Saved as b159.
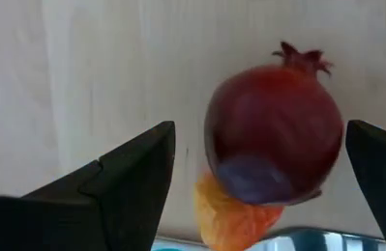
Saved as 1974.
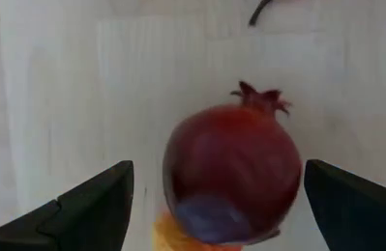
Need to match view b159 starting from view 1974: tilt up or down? Down.
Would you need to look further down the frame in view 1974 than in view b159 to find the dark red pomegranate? Yes.
